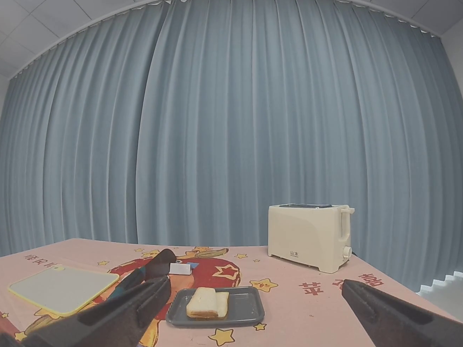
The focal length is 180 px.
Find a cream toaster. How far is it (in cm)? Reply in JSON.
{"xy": [310, 235], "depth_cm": 44.0}
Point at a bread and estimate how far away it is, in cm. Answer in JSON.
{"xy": [207, 305], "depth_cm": 25.9}
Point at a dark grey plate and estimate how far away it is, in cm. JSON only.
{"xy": [245, 307], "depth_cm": 28.6}
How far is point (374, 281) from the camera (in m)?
0.334
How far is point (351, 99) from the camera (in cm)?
116.5
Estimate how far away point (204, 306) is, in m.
0.256
